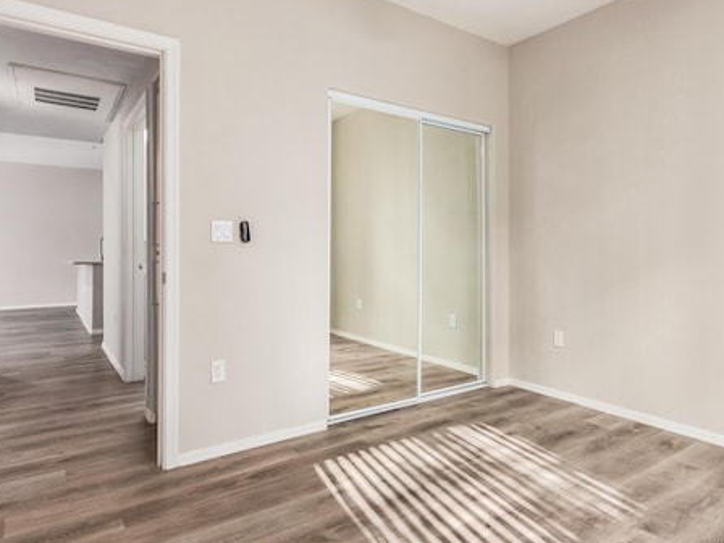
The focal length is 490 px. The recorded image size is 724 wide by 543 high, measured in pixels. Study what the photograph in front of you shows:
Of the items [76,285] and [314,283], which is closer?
[314,283]

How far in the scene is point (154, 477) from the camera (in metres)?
2.49

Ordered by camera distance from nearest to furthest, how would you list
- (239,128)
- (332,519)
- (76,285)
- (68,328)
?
(332,519) → (239,128) → (68,328) → (76,285)

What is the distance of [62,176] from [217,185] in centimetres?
805

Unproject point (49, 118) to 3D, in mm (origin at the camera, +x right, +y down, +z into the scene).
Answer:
(-3573, -1753, 5544)

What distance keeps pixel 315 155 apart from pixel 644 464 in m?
2.54

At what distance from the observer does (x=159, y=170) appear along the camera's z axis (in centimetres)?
279

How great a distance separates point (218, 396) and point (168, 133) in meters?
1.44

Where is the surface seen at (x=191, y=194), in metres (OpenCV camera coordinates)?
(-0.91, -0.41, 2.60)

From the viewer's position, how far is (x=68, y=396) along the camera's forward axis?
3.83 m

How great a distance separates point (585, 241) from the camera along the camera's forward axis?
3.57 meters

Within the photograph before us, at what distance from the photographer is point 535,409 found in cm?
354

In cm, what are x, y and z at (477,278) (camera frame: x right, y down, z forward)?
(96, 5, 409)

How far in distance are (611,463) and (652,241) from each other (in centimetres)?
144

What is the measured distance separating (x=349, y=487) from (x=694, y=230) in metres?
2.52

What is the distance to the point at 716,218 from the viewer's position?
2885 mm

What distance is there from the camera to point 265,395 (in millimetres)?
2921

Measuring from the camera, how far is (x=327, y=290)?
3.13 m

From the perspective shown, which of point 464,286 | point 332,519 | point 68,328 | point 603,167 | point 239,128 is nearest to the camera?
point 332,519

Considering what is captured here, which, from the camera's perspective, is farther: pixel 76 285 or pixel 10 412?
pixel 76 285

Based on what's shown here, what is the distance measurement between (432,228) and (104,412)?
2730mm

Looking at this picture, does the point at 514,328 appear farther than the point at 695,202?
Yes

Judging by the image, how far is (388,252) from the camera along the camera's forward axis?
3.90m
